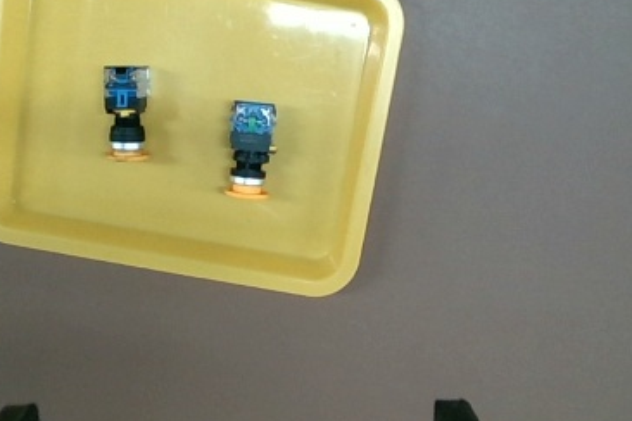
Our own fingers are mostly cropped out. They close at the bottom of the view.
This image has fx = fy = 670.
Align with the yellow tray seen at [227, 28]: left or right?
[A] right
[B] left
[B] left
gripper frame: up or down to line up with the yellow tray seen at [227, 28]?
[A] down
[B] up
[B] up
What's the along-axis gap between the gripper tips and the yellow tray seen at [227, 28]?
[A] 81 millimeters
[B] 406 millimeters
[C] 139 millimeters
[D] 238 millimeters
[B] 406 millimeters
